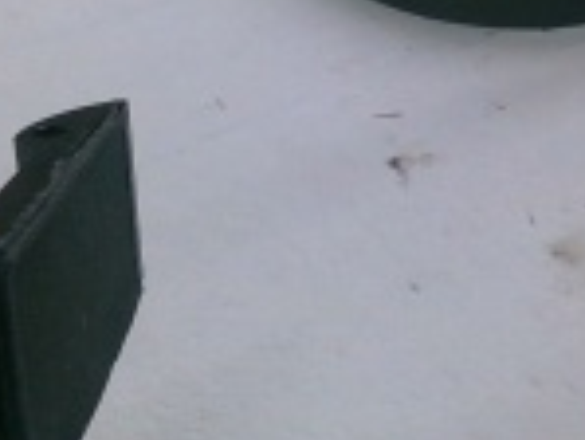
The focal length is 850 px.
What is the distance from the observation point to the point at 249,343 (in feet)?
0.615

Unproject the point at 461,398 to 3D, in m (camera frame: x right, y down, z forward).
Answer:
(0.035, 0.036, 0.176)

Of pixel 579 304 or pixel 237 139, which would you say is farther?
pixel 237 139

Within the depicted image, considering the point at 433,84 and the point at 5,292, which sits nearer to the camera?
the point at 5,292

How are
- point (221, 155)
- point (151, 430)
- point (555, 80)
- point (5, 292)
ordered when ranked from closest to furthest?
point (5, 292), point (151, 430), point (221, 155), point (555, 80)

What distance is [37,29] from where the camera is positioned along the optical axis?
11.17 inches

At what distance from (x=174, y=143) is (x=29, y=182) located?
155 millimetres

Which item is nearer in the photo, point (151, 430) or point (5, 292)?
point (5, 292)

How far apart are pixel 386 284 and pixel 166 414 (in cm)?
5.7

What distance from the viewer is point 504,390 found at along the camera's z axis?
0.177 meters

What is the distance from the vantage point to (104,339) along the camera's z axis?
0.309 ft

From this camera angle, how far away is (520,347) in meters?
0.184

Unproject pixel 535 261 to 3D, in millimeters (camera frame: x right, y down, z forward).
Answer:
(58, 10, 202)

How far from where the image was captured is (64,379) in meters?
0.084

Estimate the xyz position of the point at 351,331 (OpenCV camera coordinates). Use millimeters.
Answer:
(13, 24, 189)

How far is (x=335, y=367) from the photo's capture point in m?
0.183

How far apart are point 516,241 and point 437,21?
0.341 ft

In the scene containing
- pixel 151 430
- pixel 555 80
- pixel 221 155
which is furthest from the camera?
pixel 555 80

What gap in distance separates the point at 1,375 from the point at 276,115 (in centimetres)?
17.8

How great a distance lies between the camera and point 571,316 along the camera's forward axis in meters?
0.190

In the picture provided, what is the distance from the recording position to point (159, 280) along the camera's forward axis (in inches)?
7.93

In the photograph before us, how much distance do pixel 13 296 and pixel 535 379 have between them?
132 mm

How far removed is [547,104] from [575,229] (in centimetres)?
5.2
